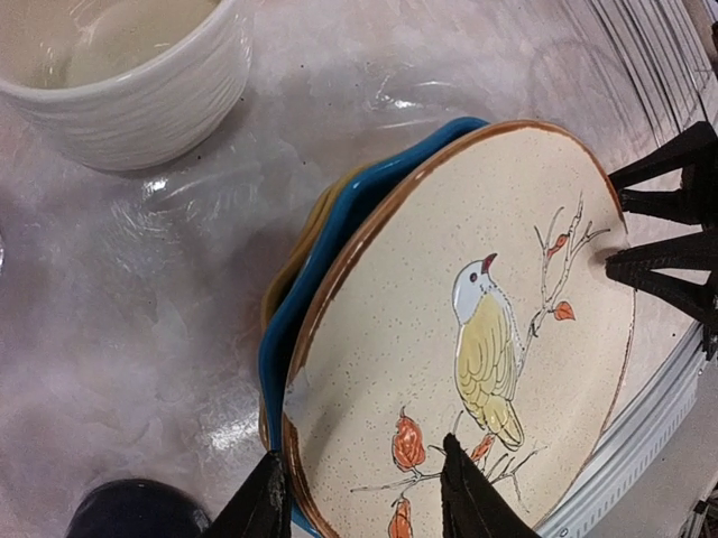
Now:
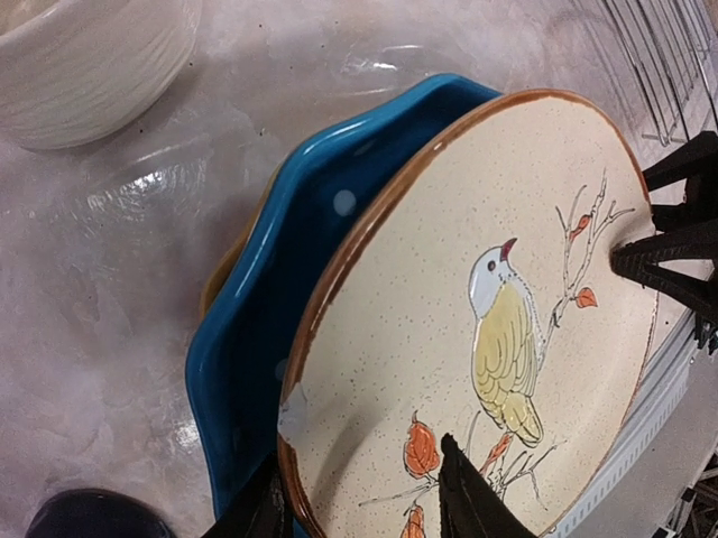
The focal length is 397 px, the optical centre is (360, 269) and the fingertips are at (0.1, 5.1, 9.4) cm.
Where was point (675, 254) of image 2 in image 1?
[666, 264]
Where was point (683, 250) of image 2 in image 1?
[674, 260]
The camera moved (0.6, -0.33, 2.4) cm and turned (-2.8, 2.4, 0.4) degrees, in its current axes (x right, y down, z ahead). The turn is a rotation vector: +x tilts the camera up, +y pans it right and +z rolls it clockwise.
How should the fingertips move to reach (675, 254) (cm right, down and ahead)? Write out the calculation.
Same point in image 1: (666, 264)
Lens distortion: large, but it mostly cancels out here
Without the rotation = (666, 264) rotated by (2.8, -2.4, -0.4) degrees = (641, 243)
Shift in x = 641 - 675 = -34 px
Pixels from centre = 641 - 360 = 281 px
Depth = (focal length × move right - pixels from centre × move ahead) / shift = (397 × 0.6 - 281 × 2.4) / (-34) = (238.2 - 674.4) / (-34) = -436.2 / (-34) = 12.8 cm
Right of the camera ≈ 13.1 cm
Down from the camera ≈ -0.6 cm
Offset = (right, down, depth) - fingertips = (13.1, -0.6, 12.8) - (0.1, 5.1, 9.4) = (13.0, -5.7, 3.4) cm
Between the fingers? no
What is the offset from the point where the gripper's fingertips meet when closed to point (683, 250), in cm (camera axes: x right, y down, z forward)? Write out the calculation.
Same point in image 1: (674, 260)
Lens distortion: large, but it mostly cancels out here
Without the rotation = (674, 260) rotated by (2.8, -2.4, -0.4) degrees = (648, 239)
Shift in x = 648 - 683 = -35 px
Pixels from centre = 648 - 360 = 288 px
Depth = (focal length × move right - pixels from centre × move ahead) / shift = (397 × 0.6 - 288 × 2.4) / (-35) = (238.2 - 691.2) / (-35) = -453 / (-35) = 12.9 cm
Right of the camera ≈ 13.7 cm
Down from the camera ≈ -0.8 cm
Offset = (right, down, depth) - fingertips = (13.7, -0.8, 12.9) - (0.1, 5.1, 9.4) = (13.6, -5.9, 3.5) cm
Between the fingers? no
